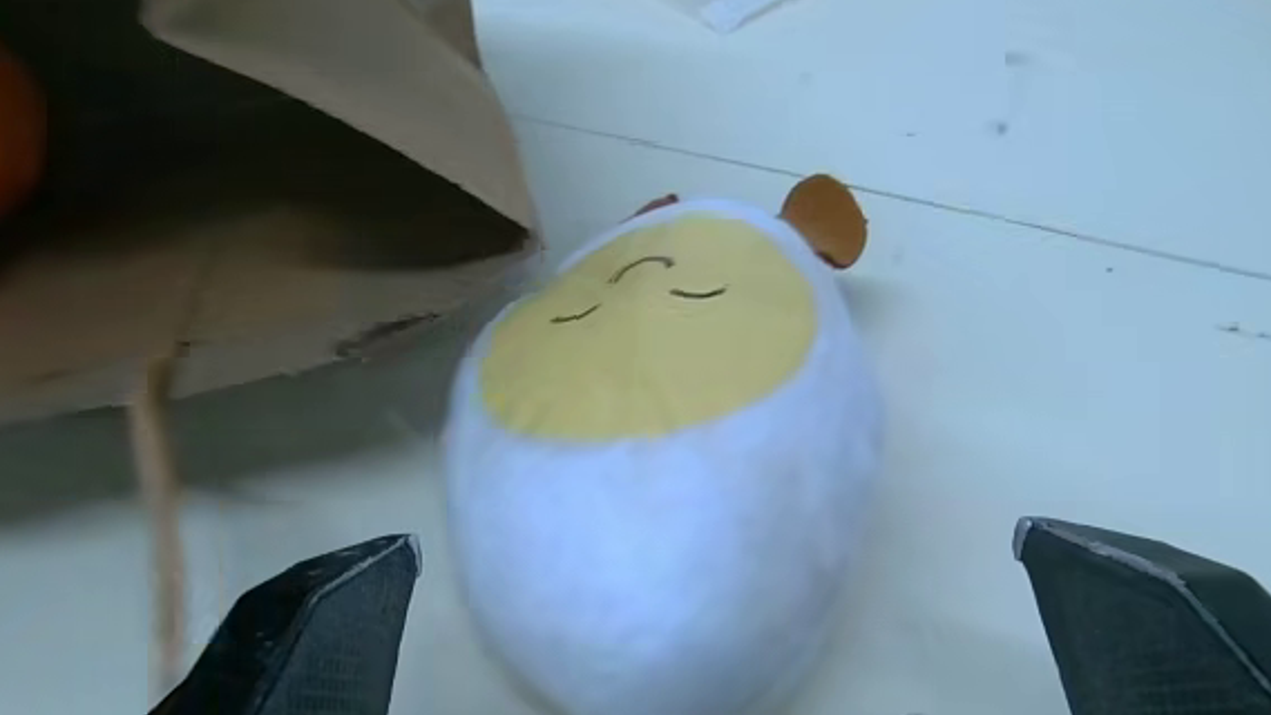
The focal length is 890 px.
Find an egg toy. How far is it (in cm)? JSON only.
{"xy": [662, 479], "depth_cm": 11.3}
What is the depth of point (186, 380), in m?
0.150
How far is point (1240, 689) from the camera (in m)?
0.064
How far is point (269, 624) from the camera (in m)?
0.074
